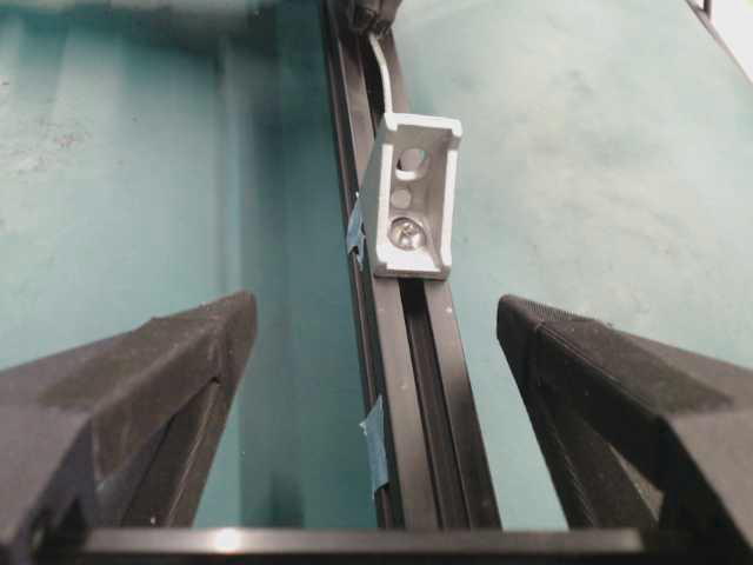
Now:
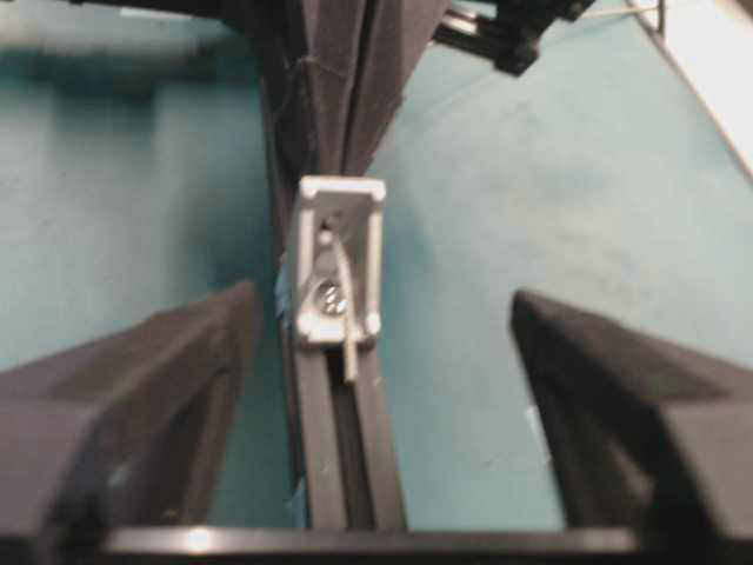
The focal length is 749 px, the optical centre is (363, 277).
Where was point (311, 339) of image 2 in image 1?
[388, 268]
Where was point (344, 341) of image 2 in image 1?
[418, 273]
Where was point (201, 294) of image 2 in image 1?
[269, 235]
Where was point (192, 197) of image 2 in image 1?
[257, 145]
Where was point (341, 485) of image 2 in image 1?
[419, 402]
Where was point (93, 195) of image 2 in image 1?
[164, 140]
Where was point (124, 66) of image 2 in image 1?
[189, 21]
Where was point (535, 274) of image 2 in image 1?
[588, 232]
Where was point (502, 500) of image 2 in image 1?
hidden
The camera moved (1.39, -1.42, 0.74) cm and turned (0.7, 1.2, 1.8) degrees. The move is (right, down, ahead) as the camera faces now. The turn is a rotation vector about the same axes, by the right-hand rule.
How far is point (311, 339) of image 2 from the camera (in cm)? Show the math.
In image 1: (388, 268)
Lens distortion: small
With the camera's turn undone = (388, 268) rotated by (-0.7, -1.2, -1.8) degrees = (372, 277)
Shift in y = 277 - 339 = -62 px
Pixels from centre = 277 - 277 = 0 px
Depth = (focal length * move down - pixels from centre * move ahead) / shift = (749 * (-1.42) - 0 * 0.74) / (-62) = (-1063.58 - 0) / (-62) = -1063.58 / (-62) = 17.2 cm
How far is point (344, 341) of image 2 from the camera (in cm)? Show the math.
In image 1: (418, 273)
Lens distortion: small
With the camera's turn undone = (418, 273) rotated by (-0.7, -1.2, -1.8) degrees = (402, 281)
Shift in y = 281 - 341 = -60 px
Pixels from centre = 281 - 277 = 4 px
Depth = (focal length * move down - pixels from centre * move ahead) / shift = (749 * (-1.42) - 4 * 0.74) / (-60) = (-1063.58 - 2.96) / (-60) = -1066.54 / (-60) = 17.8 cm
